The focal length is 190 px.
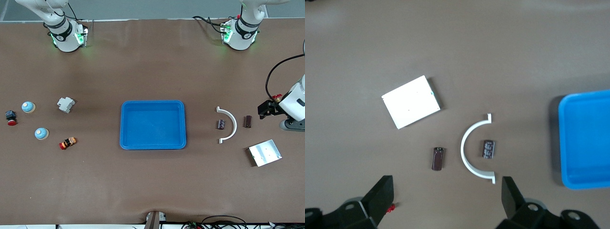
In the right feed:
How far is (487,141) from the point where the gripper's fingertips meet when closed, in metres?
0.359

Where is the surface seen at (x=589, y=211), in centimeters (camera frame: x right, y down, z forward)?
(38.7, 28.1, 54.5)

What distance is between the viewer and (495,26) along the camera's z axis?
0.493m

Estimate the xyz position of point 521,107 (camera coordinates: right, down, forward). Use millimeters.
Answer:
(175, -25, 516)

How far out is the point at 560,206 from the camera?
0.548 meters

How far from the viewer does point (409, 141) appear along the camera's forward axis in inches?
21.37

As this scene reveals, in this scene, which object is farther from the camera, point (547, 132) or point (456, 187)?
point (456, 187)

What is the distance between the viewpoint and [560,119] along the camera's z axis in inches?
19.03

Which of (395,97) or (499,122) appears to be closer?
(395,97)

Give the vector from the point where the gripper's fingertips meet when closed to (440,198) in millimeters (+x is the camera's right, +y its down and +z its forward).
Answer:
(-47, 188, 397)

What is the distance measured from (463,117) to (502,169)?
19.2 cm

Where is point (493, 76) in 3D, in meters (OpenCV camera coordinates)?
(0.095, -0.110, 0.509)

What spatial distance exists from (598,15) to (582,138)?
1.078ft

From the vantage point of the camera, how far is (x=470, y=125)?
0.529m

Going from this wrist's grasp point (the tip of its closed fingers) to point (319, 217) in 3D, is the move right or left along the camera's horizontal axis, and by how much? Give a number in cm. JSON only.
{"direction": "left", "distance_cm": 6.5}

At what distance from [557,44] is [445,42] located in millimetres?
301

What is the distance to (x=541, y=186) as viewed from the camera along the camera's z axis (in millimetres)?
542

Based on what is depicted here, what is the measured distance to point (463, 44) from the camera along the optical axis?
0.502m

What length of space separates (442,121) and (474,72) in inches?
6.42

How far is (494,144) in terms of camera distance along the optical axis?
51.4 cm

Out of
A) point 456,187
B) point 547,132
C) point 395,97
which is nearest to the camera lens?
point 395,97

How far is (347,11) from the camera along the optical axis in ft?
1.654

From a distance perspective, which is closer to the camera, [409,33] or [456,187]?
[409,33]

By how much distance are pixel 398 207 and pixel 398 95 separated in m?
0.352

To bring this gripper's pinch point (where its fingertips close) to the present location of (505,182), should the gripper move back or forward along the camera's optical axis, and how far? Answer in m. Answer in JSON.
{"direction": "back", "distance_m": 0.025}

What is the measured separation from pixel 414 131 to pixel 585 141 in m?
0.489

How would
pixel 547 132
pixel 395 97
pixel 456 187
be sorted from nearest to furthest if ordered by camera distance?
1. pixel 395 97
2. pixel 547 132
3. pixel 456 187
